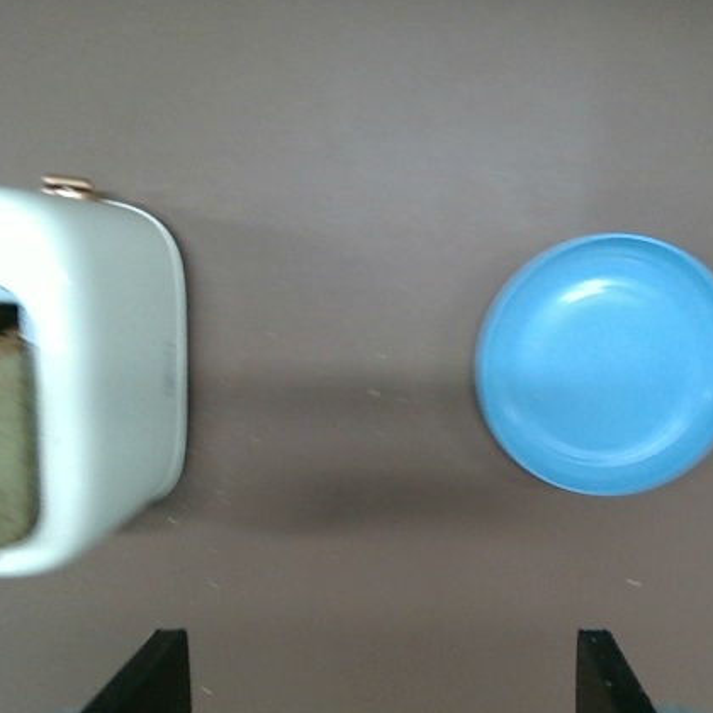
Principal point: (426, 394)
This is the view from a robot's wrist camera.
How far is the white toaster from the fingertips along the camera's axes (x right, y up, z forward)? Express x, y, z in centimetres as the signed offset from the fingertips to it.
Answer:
(-17.9, 7.6, 21.4)
